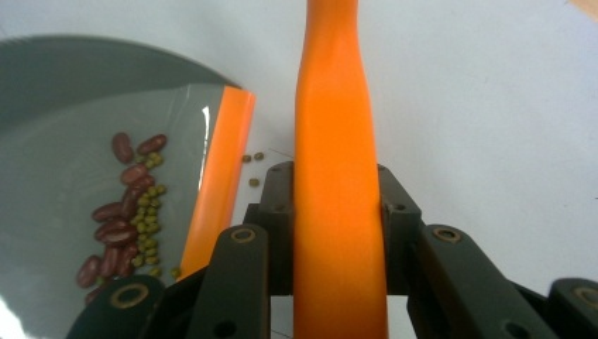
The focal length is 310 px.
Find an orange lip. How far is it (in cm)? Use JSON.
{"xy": [222, 175], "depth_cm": 14.8}
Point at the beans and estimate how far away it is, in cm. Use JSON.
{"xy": [130, 205], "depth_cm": 14.2}
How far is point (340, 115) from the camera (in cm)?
9.0
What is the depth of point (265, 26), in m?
0.186
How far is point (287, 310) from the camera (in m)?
0.126
